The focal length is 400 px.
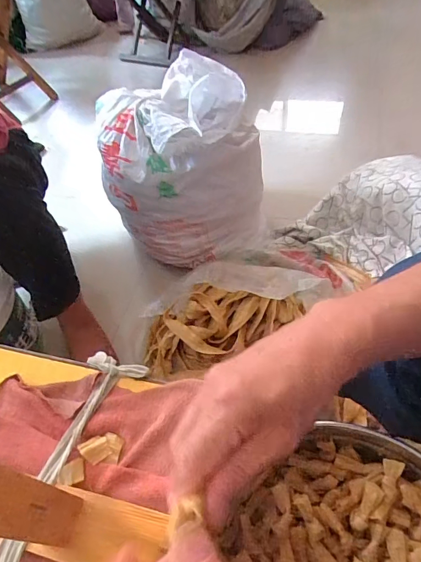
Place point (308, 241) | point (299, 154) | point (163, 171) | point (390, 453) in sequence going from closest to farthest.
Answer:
point (390, 453)
point (163, 171)
point (308, 241)
point (299, 154)

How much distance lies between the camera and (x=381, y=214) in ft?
2.839

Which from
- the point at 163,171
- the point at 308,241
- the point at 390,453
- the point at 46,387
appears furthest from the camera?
the point at 308,241

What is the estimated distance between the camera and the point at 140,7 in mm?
1818

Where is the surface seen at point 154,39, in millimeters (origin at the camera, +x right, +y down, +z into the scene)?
(-279, -1209, 2021)

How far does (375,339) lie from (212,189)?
641mm

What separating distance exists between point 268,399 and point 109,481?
6.58 inches

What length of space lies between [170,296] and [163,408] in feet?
1.787

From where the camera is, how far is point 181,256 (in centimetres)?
96.2

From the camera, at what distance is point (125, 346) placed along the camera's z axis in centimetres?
106.5

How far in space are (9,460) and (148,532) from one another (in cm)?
14.2

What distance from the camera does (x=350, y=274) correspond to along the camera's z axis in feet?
2.750

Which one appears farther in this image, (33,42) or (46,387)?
(33,42)

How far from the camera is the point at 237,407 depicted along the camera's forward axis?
0.230 metres

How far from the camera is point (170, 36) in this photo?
1.918 meters

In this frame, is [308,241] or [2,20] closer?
[308,241]

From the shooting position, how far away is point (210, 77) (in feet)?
2.475

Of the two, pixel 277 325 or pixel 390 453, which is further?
pixel 277 325

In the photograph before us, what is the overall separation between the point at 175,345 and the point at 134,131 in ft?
1.421

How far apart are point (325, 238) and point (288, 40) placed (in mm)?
1607

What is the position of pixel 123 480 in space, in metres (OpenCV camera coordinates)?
(-0.069, 0.157, 0.318)

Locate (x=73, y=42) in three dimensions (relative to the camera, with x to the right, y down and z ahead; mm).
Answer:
(-753, -1314, 2226)

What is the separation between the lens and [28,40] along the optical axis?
223.9 centimetres
